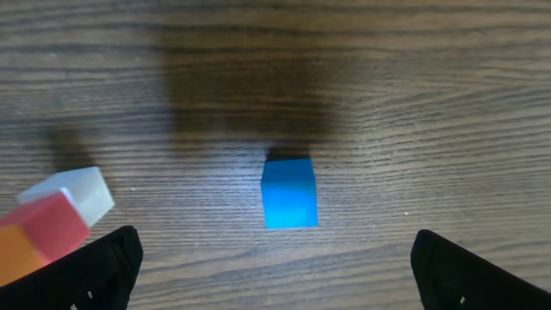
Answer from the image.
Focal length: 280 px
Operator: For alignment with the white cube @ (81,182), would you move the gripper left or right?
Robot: left
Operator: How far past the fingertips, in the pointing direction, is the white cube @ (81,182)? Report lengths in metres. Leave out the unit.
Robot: 0.048
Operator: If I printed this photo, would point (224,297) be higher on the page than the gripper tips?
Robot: no
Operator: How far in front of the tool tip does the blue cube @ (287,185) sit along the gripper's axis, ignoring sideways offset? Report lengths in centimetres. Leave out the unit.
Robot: 3.6
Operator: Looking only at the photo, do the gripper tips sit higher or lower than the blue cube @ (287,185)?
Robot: lower
